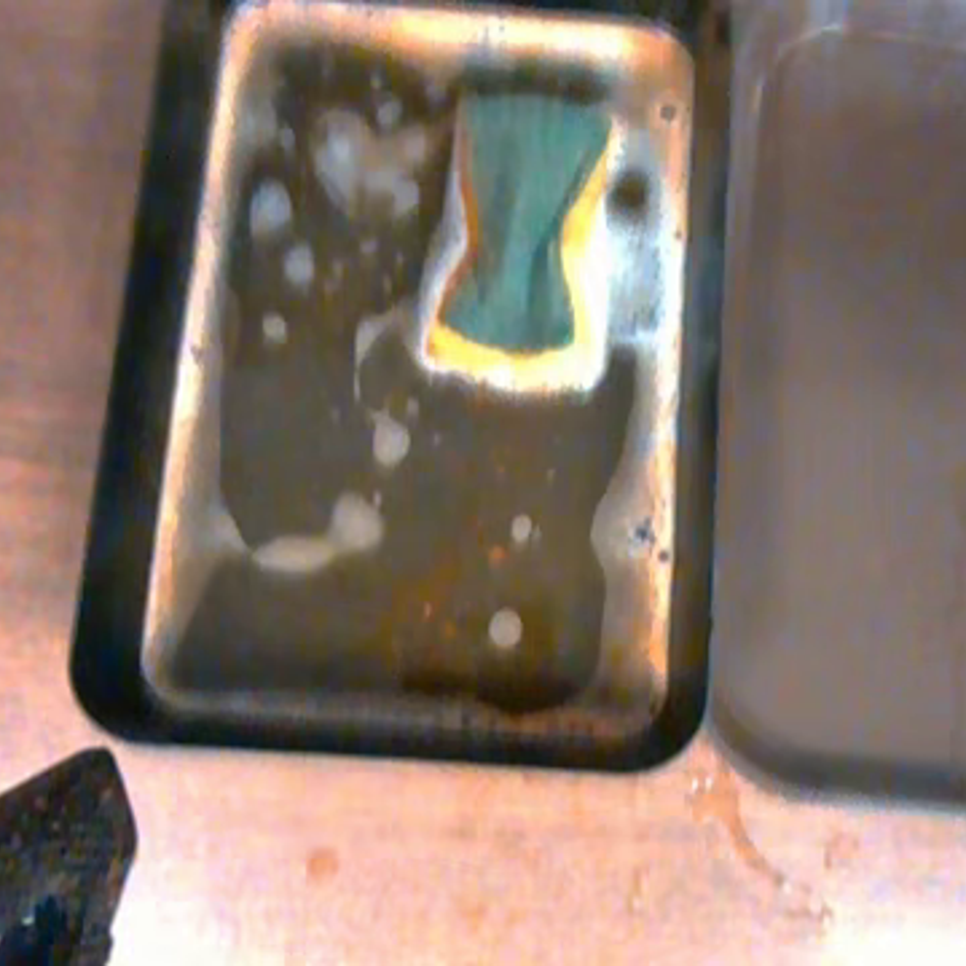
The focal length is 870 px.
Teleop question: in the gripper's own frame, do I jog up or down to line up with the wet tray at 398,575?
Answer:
down
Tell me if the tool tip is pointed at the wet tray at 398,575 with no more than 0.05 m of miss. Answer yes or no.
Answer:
No.
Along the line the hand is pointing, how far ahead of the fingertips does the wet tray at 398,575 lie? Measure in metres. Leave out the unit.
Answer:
0.178
